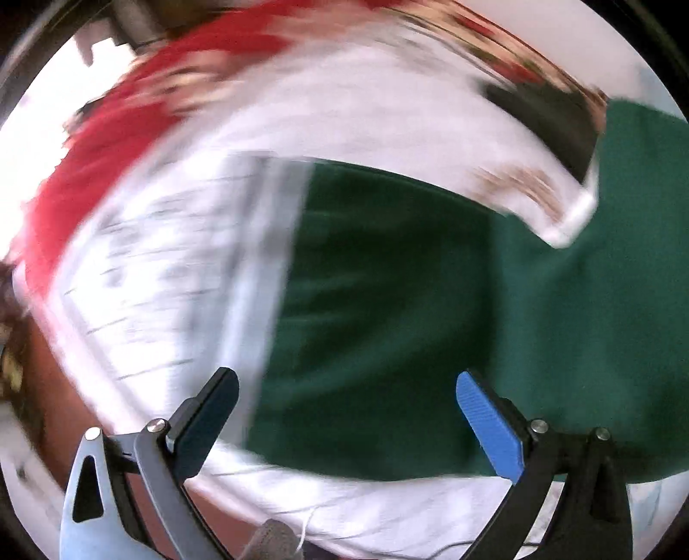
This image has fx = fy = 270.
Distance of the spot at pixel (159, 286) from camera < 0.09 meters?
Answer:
No
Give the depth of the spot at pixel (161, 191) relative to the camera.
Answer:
0.249 meters
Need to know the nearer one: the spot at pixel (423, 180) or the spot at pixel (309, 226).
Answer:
The spot at pixel (309, 226)
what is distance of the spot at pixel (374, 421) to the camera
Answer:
0.224 meters
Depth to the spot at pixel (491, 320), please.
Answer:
0.260 meters
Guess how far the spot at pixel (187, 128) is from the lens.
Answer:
0.261 meters
